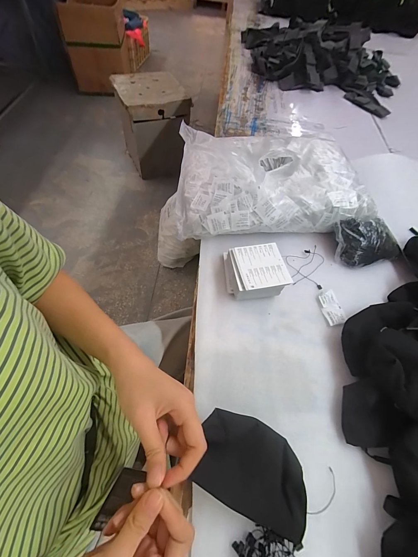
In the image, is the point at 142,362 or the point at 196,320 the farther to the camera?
the point at 196,320

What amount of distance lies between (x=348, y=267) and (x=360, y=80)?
1.03 meters

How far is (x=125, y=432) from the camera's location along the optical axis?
35.6 cm

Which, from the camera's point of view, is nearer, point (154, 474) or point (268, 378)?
point (154, 474)

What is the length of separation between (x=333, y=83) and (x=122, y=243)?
4.318 ft

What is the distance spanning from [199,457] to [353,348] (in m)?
0.34

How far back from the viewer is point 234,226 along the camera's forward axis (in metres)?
0.56

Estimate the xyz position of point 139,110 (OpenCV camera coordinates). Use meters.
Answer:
(-0.405, -0.976, 1.499)

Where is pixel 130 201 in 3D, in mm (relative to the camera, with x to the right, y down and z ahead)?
(-544, -532, 1781)

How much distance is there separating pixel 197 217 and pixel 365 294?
0.39 meters

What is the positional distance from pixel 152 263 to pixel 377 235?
1.17 meters

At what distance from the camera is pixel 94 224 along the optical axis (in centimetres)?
165.2

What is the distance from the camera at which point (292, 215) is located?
56.4 cm

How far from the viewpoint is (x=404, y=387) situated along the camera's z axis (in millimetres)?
379

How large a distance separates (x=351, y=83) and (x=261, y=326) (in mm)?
1253

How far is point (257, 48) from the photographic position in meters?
1.24

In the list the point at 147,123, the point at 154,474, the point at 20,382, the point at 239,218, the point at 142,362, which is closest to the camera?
the point at 20,382

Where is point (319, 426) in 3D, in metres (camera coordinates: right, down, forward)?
(0.174, 0.232, 0.407)

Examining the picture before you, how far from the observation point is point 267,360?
454 mm

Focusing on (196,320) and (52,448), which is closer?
(52,448)

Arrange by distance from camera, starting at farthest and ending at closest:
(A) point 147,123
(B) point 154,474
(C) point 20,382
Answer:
(A) point 147,123 > (B) point 154,474 > (C) point 20,382

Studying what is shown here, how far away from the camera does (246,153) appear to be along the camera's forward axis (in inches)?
25.49

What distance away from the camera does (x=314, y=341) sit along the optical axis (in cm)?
48.2
